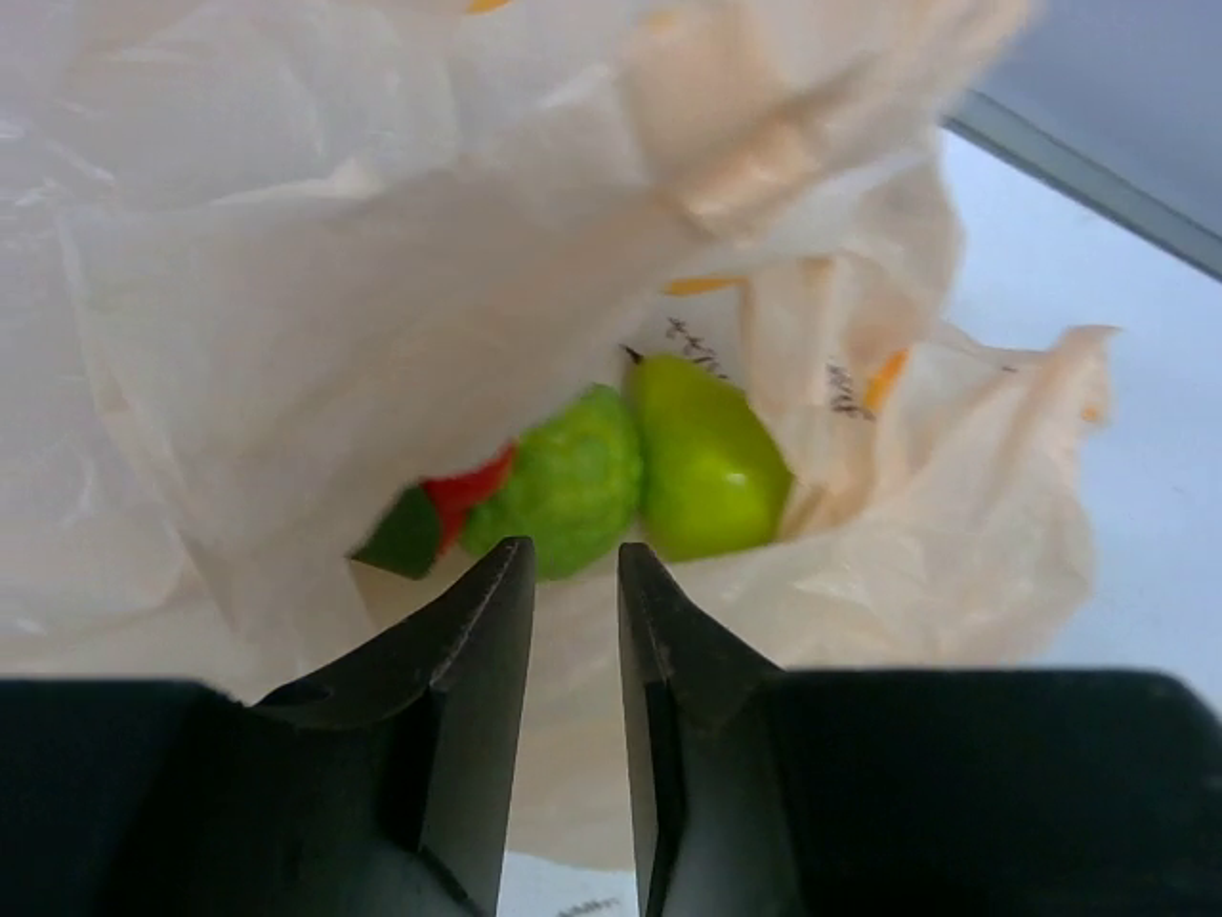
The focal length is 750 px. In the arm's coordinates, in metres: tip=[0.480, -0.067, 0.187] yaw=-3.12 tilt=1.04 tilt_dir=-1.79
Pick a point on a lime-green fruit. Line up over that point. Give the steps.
Lime-green fruit: pixel (569, 495)
Going straight down, the gripper lands at: (439, 552)
Offset right in the image ≈ 0.030 m
Offset up in the image ≈ 0.019 m
Image right, in the arm's axes = (cos(yaw), sin(yaw)) = (cos(-3.12), sin(-3.12)) = (-1.000, -0.022)
Image up, in the arm's axes = (-sin(yaw), cos(yaw)) = (0.022, -1.000)
Move = offset right × image right + offset up × image up = 0.030 × (-1.000, -0.022) + 0.019 × (0.022, -1.000) = (-0.030, -0.020) m
New position = tip + move = (0.480, -0.067) + (-0.030, -0.020) = (0.450, -0.087) m
Distance to move = √((-0.030)² + (-0.020)²) = 0.036 m
Lined up already (within 0.02 m)? 0.036 ≥ 0.02, so no
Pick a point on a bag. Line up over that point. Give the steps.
Bag: pixel (329, 239)
Going straight down, the gripper lands at: (439, 552)
Offset right in the image ≈ -0.047 m
Offset up in the image ≈ 0.106 m
Image right, in the arm's axes = (cos(yaw), sin(yaw)) = (cos(-3.12), sin(-3.12)) = (-1.000, -0.022)
Image up, in the arm's axes = (-sin(yaw), cos(yaw)) = (0.022, -1.000)
Move = offset right × image right + offset up × image up = -0.047 × (-1.000, -0.022) + 0.106 × (0.022, -1.000) = (0.049, -0.105) m
New position = tip + move = (0.480, -0.067) + (0.049, -0.105) = (0.529, -0.172) m
Distance to move = √(0.049² + (-0.105)²) = 0.116 m
Lined up already (within 0.02 m)? 0.116 ≥ 0.02, so no
